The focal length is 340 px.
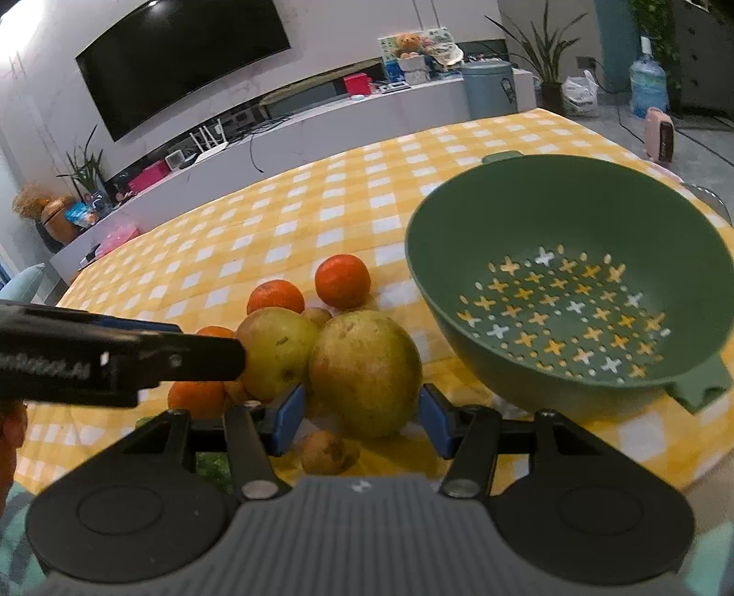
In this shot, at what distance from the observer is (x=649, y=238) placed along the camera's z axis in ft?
0.58

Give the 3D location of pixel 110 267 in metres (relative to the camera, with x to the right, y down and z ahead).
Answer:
(-0.542, -0.088, 0.590)

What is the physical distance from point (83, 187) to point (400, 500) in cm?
273.9

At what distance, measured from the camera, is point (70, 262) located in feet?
6.20

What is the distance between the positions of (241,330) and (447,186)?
16.3 centimetres

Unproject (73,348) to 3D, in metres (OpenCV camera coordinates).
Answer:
(-0.077, 0.011, 0.067)

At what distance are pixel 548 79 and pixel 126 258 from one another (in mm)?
2154

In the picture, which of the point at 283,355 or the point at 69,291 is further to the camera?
the point at 69,291

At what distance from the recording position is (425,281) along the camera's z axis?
7.02 inches

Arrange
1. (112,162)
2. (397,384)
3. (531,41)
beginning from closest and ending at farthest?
(397,384), (531,41), (112,162)

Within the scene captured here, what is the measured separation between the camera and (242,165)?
1.64 meters

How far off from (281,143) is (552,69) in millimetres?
1588

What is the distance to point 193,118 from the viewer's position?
5.407 ft

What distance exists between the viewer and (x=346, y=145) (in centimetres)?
163.7

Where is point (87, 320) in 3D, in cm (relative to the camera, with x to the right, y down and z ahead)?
(-14.3, 0.6, 13.6)

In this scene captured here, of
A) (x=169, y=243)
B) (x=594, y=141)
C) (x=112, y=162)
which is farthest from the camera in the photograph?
(x=112, y=162)

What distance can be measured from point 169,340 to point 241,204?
0.48 m

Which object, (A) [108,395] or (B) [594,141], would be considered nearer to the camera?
(A) [108,395]

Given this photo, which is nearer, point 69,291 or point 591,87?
point 69,291

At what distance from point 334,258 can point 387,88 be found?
1.71 metres

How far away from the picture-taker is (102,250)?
5.431 ft

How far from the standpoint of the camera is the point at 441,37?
1405mm

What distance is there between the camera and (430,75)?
152.3cm
